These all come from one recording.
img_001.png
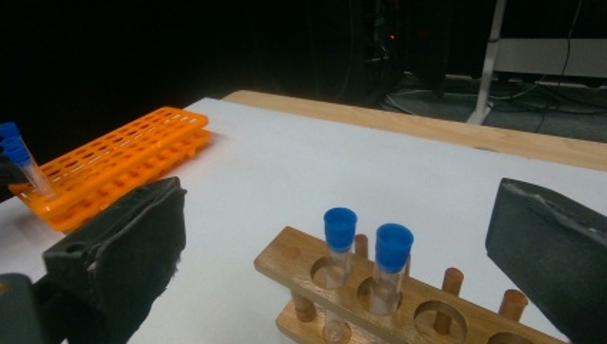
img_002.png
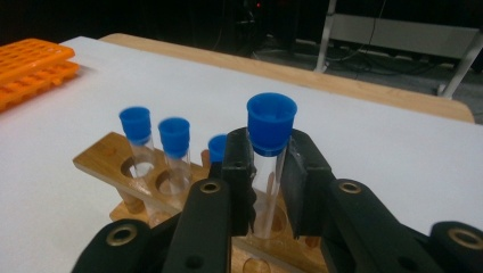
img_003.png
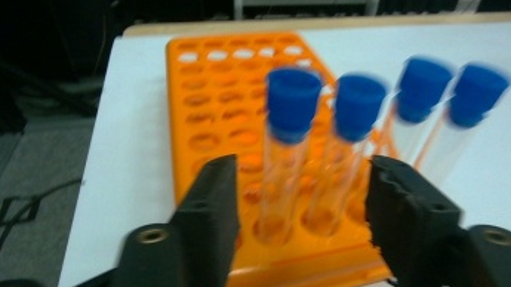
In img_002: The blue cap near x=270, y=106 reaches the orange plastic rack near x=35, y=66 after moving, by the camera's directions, 32.1 cm to the left, 9.8 cm up and 29.3 cm forward.
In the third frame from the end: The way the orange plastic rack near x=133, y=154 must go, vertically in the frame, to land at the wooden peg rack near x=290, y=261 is down.
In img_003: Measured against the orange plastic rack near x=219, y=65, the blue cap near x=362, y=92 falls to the right in the image.
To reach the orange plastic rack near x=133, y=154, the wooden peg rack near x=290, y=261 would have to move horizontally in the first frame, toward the left.
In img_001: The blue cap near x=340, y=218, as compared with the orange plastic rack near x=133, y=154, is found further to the right in the image.
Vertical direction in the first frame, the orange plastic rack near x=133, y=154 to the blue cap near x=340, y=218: down.
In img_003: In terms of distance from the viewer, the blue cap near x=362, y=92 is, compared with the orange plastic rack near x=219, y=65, closer.
